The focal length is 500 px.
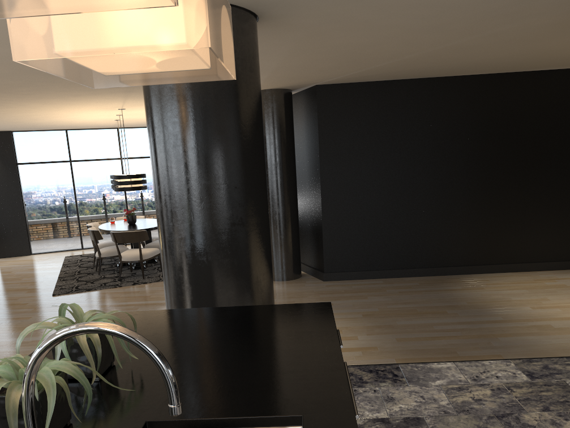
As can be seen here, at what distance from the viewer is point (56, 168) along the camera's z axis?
11.4 meters

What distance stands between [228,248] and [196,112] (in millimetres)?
905

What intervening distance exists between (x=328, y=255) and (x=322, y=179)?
109 centimetres

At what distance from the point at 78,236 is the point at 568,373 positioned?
35.2ft

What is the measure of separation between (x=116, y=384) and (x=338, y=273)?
19.0 feet

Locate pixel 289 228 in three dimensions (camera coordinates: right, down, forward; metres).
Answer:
(0.07, 0.21, 7.32)

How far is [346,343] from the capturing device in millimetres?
4671

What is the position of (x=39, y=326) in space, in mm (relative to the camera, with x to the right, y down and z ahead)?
(-800, 365, 1597)

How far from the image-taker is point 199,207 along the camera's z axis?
3.28 metres

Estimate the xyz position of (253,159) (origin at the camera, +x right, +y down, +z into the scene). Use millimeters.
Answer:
(-217, -373, 3525)

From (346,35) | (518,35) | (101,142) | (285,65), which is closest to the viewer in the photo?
(346,35)

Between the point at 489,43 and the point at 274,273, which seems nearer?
the point at 489,43

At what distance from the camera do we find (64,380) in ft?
4.24

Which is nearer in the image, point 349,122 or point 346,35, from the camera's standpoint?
point 346,35

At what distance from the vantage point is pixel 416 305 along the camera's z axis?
5782mm

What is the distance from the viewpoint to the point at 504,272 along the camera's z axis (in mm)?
7109

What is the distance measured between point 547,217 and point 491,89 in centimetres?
195

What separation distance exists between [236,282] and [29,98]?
189 inches

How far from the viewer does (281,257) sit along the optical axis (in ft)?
24.1

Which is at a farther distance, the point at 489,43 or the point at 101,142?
the point at 101,142

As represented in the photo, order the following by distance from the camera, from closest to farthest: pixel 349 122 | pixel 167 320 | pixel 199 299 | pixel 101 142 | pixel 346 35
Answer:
pixel 167 320, pixel 199 299, pixel 346 35, pixel 349 122, pixel 101 142

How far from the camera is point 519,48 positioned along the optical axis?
5.34 m

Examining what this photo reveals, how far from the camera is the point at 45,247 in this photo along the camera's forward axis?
1143cm
